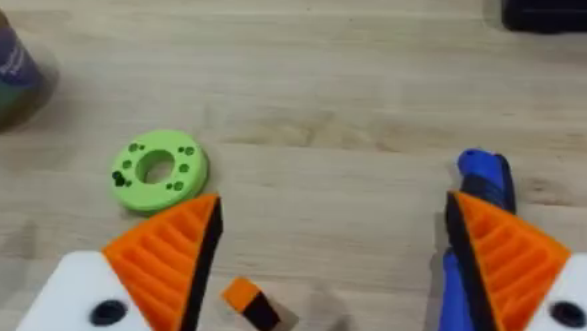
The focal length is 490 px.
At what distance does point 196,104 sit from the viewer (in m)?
0.529

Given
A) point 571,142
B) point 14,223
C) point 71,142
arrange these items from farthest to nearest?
1. point 71,142
2. point 14,223
3. point 571,142

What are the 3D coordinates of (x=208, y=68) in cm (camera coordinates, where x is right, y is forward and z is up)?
(-9.4, 55.3, 10.8)

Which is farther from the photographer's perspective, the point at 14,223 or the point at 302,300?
the point at 14,223

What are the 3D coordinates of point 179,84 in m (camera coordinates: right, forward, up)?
(-0.124, 0.548, 0.089)

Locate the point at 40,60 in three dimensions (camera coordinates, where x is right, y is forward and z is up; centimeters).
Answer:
(-29.6, 59.8, 12.3)

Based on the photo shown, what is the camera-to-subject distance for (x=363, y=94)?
0.505 m

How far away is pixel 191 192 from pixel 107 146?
0.402 feet

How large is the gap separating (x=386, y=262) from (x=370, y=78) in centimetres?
20.4

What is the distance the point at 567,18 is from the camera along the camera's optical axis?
19.25 inches

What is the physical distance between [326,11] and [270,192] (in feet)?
0.798

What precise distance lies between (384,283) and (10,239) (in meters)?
0.351

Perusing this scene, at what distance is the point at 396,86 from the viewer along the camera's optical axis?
504mm

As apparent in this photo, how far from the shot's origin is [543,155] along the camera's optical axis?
439 millimetres

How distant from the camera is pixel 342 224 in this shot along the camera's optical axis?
0.433 metres

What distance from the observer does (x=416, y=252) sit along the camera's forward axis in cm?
41.0

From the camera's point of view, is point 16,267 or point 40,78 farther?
point 40,78

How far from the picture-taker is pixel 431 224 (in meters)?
0.420

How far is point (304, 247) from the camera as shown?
0.427 metres

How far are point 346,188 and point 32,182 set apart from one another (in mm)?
314

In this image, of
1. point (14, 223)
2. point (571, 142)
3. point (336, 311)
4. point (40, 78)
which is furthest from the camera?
point (40, 78)

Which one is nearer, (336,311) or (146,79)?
(336,311)

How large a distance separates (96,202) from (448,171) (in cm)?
33.7
